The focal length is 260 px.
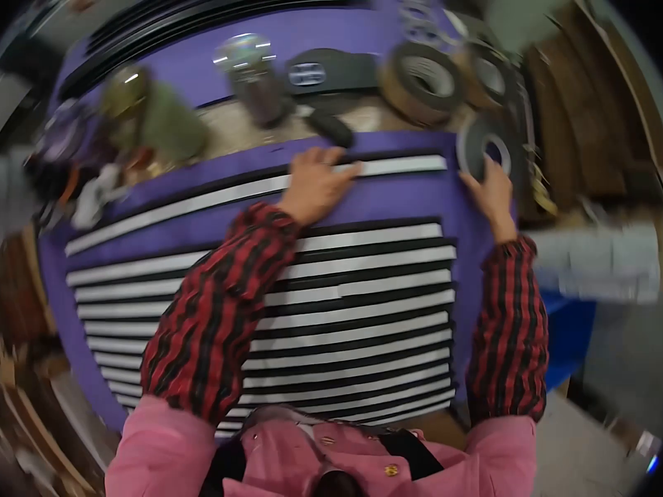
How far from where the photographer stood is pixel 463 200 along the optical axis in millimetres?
408

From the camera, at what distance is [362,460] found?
15.0cm

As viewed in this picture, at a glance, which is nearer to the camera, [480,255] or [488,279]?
[488,279]

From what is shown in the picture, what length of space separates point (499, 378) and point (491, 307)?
0.11 metres

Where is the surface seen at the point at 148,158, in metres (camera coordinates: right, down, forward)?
(-0.343, -0.178, 0.370)

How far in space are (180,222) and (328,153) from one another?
0.859ft

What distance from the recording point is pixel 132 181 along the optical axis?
0.37m

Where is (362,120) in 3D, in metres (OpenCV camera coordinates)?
(0.055, -0.216, 0.388)

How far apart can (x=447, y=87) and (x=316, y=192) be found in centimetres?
29.5

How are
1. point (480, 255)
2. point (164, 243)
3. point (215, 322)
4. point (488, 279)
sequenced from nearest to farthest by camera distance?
point (215, 322), point (488, 279), point (164, 243), point (480, 255)

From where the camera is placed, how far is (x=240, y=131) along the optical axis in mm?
378

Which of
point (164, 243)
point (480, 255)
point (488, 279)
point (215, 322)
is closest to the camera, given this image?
point (215, 322)

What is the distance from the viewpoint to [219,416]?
0.18 metres

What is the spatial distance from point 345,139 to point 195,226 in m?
0.28

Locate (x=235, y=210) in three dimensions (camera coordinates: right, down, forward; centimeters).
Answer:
(-15.2, -6.2, 38.2)

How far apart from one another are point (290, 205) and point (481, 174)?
1.050 feet

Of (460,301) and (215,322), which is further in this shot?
(460,301)

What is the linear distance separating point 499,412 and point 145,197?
0.59m

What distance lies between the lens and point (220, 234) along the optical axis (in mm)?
383

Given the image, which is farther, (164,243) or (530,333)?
(164,243)

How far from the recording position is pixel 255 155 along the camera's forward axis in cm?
37.7

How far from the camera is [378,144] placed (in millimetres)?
382

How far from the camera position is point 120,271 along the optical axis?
35.4 centimetres
